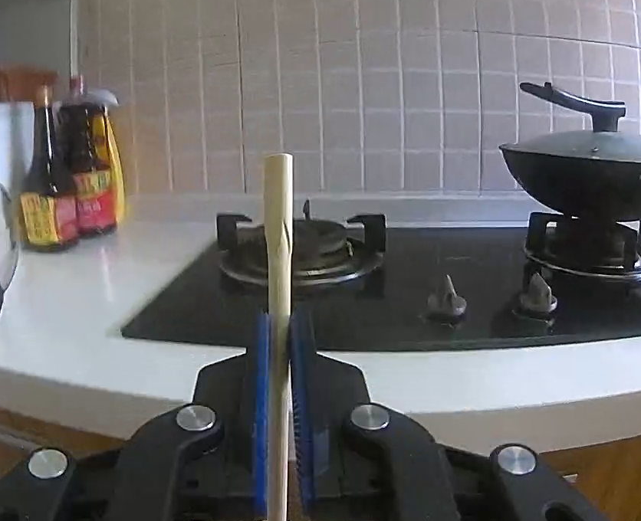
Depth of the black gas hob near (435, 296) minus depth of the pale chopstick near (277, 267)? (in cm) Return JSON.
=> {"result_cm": 33.2}
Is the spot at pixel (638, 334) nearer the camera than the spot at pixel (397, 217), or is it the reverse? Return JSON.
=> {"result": "spot at pixel (638, 334)"}
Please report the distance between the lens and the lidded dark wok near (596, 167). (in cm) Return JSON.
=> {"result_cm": 46.5}
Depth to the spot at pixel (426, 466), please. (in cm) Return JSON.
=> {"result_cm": 7.2}
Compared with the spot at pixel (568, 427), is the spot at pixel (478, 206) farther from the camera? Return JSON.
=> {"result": true}
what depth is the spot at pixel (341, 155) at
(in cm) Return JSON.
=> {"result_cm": 86.0}
